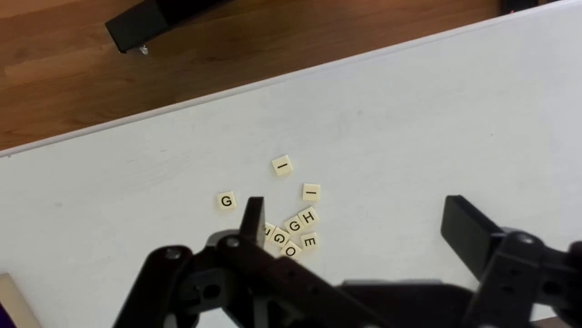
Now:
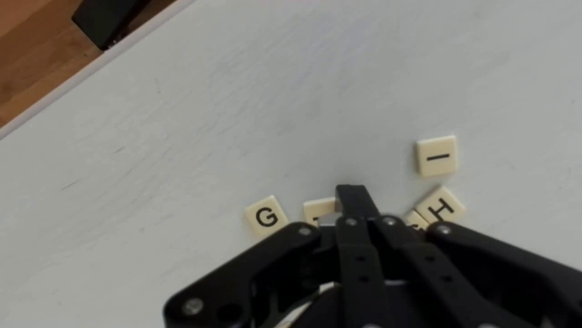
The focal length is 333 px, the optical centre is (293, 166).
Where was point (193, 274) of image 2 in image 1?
[179, 222]
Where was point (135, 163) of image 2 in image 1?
[170, 159]
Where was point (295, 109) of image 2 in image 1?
[253, 154]
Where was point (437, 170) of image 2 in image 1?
[309, 198]
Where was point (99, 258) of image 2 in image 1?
[131, 202]
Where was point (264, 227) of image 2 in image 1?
[224, 205]
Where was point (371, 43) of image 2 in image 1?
[292, 136]
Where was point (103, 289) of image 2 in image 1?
[127, 219]
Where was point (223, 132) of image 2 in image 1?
[217, 156]
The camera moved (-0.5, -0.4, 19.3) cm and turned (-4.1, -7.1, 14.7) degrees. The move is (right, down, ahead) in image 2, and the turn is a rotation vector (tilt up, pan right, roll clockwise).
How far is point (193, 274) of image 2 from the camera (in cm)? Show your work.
Same point in image 1: (179, 222)
Lens distortion: small
Without the rotation = (179, 222) rotated by (4.1, 7.1, -14.7) degrees = (238, 217)
Parallax in y = 217 − 274 = -57 px
Pixels from centre = 217 − 166 = 51 px
Depth = (focal length × move down − pixels from centre × move ahead) / parallax = (333 × (-0.4) − 51 × 19.3) / (-57) = (-133.2 − 984.3) / (-57) = -1117.5 / (-57) = 19.6 cm
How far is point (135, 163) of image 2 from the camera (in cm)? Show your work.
Same point in image 1: (170, 159)
Lens distortion: small
Without the rotation = (170, 159) rotated by (4.1, 7.1, -14.7) degrees = (214, 161)
Parallax in x = 214 − 135 = 79 px
Pixels from centre = 214 − 293 = -79 px
Depth = (focal length × move right − pixels from centre × move ahead) / parallax = (333 × (-0.5) − (-79) × 19.3) / 79 = (-166.5 − (-1524.7)) / 79 = 1358.2 / 79 = 17.2 cm
